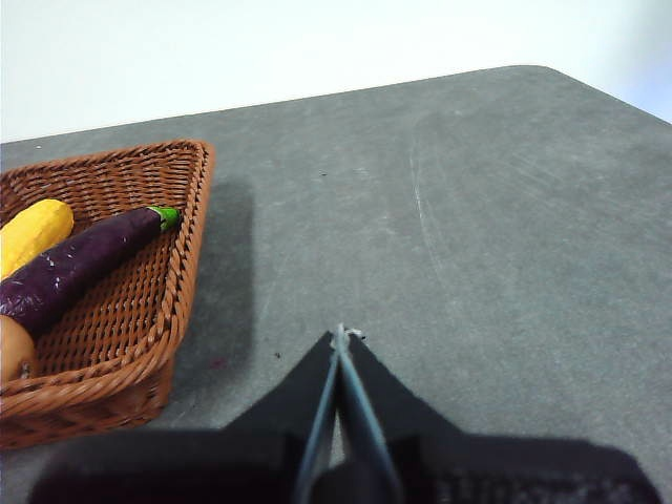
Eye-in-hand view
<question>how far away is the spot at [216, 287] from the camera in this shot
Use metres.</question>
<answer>It's about 0.36 metres away.</answer>
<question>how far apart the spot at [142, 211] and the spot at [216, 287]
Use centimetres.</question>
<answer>That's roughly 9 centimetres.</answer>
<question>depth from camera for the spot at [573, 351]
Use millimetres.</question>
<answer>I'd say 270 millimetres.</answer>
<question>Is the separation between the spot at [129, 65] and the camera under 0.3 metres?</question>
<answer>No</answer>
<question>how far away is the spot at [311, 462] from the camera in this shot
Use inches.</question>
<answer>3 inches from the camera.</answer>
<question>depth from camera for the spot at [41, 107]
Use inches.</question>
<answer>Looks like 26 inches.</answer>
